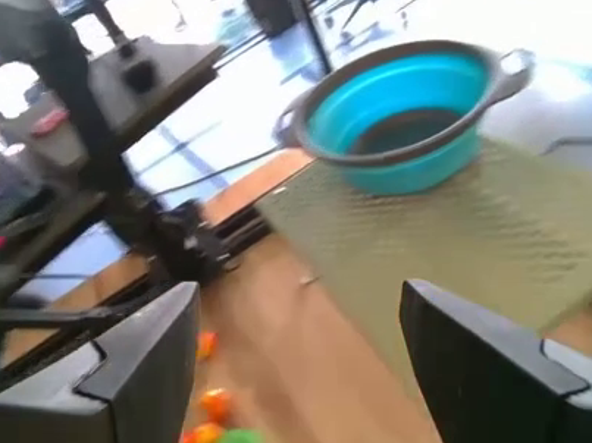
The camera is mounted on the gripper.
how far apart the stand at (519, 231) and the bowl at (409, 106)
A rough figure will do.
21 centimeters
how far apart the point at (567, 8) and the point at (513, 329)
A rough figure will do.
298 centimeters
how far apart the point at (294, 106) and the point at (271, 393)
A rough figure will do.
33 centimeters
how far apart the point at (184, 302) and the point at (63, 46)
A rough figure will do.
57 centimeters
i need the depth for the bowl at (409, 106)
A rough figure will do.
55 centimeters
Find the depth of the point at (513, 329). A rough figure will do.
8 centimeters
